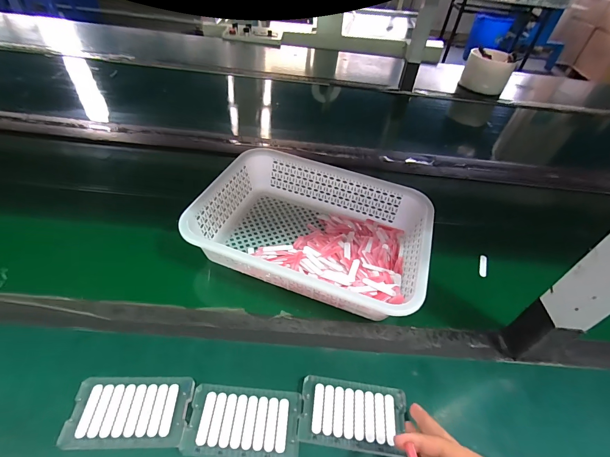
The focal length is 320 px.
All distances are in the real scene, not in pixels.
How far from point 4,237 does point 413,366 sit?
67.9 cm

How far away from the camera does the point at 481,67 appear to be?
1147mm

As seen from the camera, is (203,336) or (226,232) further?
(226,232)

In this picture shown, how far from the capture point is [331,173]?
1.968 feet

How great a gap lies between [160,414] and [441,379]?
1.114ft

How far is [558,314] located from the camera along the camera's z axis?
0.373 m

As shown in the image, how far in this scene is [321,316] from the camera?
0.474 meters

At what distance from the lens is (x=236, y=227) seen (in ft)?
1.885

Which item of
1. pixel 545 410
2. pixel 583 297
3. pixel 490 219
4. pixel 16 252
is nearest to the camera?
pixel 583 297

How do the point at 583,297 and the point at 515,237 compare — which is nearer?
the point at 583,297

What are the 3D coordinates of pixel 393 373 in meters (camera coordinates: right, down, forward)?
(0.115, 0.189, 0.416)

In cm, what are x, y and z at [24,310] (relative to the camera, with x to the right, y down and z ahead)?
(-36.9, 10.8, 42.1)

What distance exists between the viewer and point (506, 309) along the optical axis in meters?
0.483

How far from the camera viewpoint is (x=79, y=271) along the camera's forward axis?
0.576 m

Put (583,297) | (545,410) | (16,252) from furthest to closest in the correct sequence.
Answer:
(16,252) → (545,410) → (583,297)

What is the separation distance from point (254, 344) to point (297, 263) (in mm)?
142

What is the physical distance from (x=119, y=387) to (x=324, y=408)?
0.773 ft

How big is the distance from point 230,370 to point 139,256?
14.45 inches

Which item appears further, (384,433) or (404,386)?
(404,386)

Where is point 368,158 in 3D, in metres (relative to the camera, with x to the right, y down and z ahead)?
(0.155, -0.171, 0.779)

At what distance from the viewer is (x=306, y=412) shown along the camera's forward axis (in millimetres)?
366

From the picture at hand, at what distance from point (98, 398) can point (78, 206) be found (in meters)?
0.419

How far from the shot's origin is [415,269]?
457mm
